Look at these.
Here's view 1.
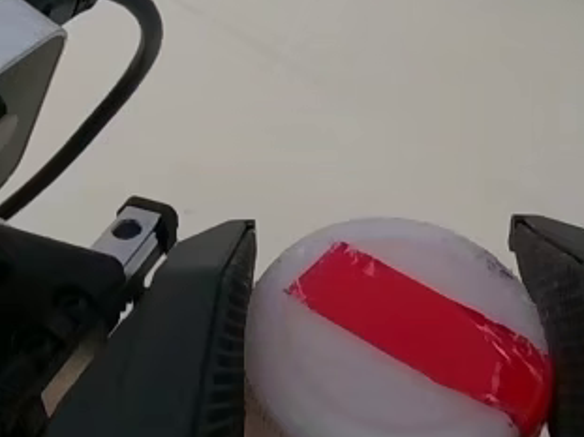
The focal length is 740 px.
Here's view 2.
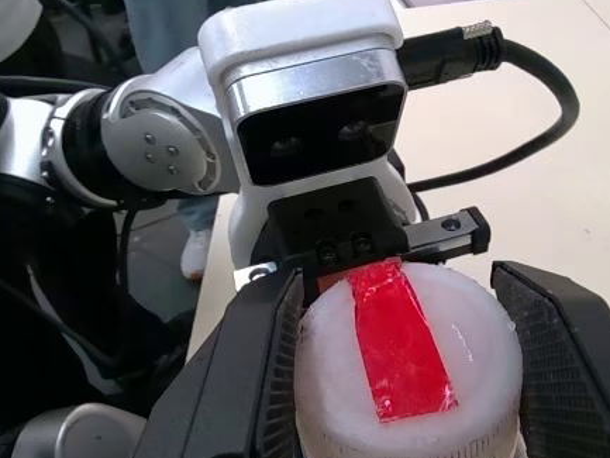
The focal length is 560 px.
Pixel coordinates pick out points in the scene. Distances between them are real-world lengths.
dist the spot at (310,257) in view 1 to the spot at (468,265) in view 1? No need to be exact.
~0.02m

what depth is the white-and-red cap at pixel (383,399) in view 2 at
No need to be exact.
Looks like 0.08m.

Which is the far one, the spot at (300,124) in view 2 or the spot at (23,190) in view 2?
The spot at (23,190) in view 2 is the more distant one.

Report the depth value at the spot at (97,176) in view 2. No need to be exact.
It's 0.29m away.

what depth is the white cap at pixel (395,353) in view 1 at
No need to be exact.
0.08m from the camera.

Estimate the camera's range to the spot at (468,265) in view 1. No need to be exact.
0.09m or so.

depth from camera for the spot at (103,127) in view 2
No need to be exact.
About 0.27m.

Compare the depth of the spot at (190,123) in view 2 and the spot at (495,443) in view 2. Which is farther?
The spot at (190,123) in view 2, by depth.

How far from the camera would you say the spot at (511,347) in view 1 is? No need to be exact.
Close to 0.08m.

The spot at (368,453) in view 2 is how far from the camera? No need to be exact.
About 0.08m.

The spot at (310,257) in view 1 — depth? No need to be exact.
Maybe 0.09m.

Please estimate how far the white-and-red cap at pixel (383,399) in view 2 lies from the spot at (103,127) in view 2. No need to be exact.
The distance is about 0.23m.

